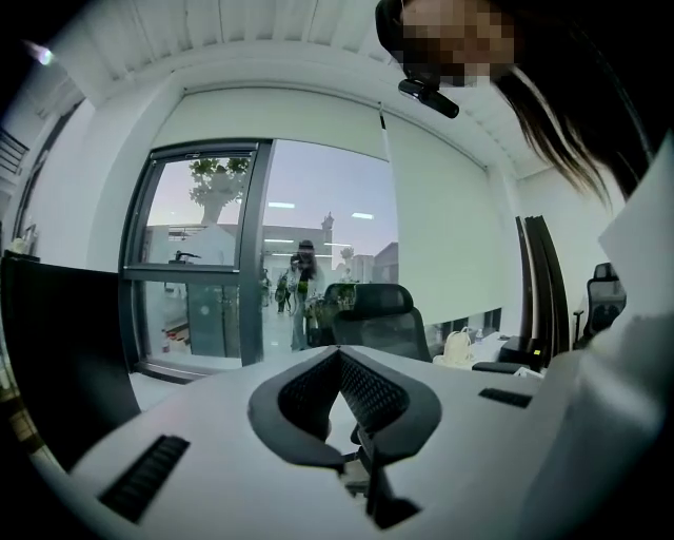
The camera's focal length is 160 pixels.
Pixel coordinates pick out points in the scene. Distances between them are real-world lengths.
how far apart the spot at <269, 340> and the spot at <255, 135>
roughly 1267 mm
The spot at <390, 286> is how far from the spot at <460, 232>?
Around 954 mm, point to point.
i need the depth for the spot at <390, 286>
Depth: 824 mm.
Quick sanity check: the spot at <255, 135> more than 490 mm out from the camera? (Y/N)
Y
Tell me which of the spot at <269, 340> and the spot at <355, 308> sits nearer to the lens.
The spot at <355, 308>, by the look of it.
